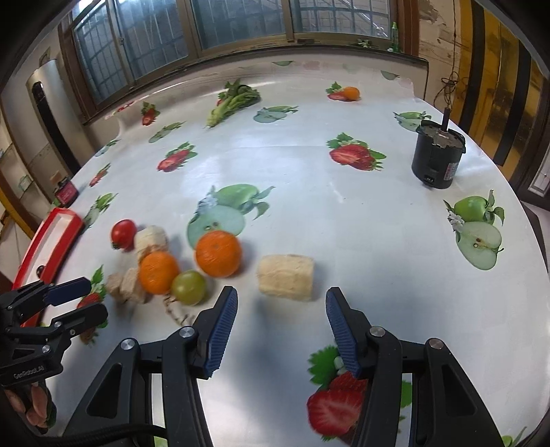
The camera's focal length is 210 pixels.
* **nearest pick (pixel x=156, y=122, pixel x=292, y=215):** Pixel x=292, y=215
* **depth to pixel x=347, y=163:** 9.1 in
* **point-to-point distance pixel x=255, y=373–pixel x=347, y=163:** 9.0 in
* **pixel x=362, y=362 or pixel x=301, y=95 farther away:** Pixel x=301, y=95
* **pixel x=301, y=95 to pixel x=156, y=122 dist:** 15.9 in
